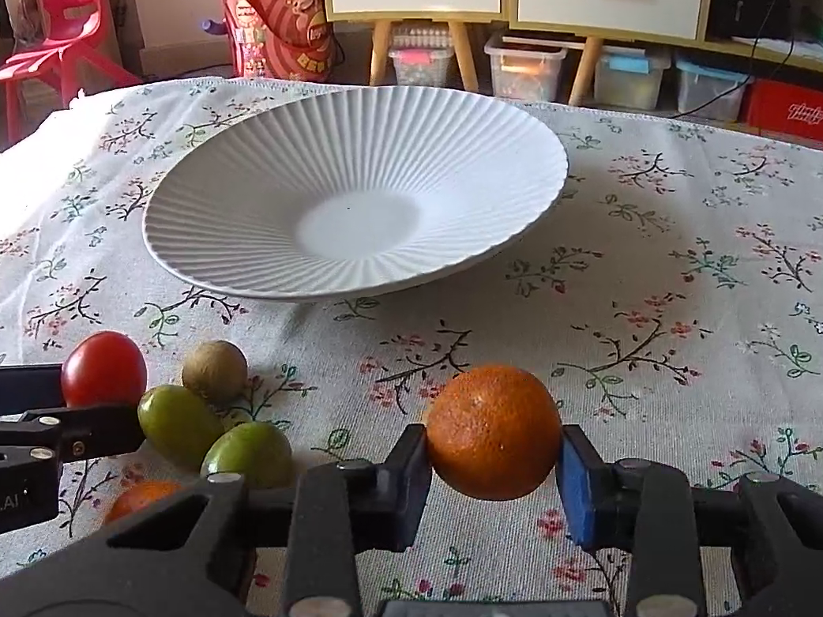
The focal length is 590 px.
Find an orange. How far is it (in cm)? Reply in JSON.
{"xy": [494, 432], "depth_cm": 12.6}
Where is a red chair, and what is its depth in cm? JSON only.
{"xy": [63, 20], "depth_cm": 110.9}
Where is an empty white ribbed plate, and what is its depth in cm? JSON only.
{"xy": [221, 209], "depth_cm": 27.6}
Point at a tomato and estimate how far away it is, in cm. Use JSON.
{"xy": [104, 369], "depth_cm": 17.6}
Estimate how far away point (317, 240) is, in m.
0.285
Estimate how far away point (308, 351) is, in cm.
23.1
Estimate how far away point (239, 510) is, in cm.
8.0
